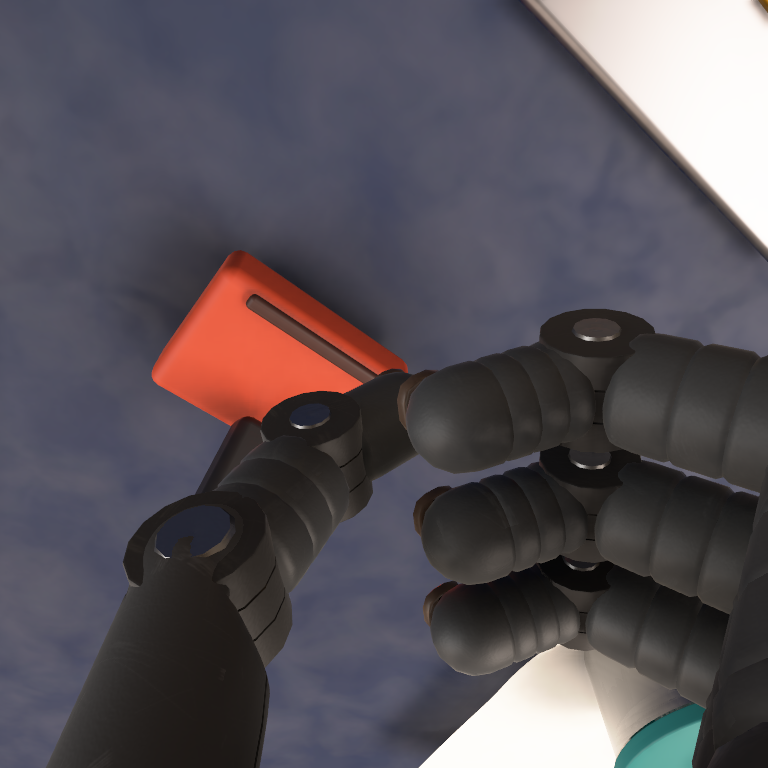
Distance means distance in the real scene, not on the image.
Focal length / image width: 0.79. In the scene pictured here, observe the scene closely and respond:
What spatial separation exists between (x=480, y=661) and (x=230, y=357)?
6.09 inches

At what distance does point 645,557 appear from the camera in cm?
9.1

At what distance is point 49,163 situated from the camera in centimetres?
22.4

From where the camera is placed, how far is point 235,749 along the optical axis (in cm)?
6.9

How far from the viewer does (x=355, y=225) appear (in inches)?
9.40

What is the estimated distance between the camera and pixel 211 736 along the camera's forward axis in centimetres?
6.8

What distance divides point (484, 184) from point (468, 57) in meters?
0.044

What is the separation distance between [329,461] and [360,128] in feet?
0.502

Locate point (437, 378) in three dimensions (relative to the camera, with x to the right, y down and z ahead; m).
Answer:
(0.007, -0.001, 0.084)

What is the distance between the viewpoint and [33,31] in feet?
0.660

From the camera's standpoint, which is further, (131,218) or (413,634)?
(413,634)

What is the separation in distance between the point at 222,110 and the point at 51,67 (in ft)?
0.188

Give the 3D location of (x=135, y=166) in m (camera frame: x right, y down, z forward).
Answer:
(-0.091, -0.080, 0.225)

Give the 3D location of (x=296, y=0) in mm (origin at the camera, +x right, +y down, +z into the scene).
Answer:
(-28, -124, 199)

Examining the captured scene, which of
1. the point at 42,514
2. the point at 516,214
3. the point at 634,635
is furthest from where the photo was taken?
the point at 42,514

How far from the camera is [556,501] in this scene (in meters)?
0.096

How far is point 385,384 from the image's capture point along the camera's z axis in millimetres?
125

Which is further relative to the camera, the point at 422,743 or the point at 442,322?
the point at 422,743

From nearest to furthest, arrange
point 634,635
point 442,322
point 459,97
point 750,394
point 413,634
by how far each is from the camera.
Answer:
point 750,394, point 634,635, point 459,97, point 442,322, point 413,634

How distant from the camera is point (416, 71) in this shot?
8.29 inches

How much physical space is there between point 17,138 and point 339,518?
0.198 meters

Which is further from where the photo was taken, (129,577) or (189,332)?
(189,332)

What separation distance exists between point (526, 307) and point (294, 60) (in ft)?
0.427
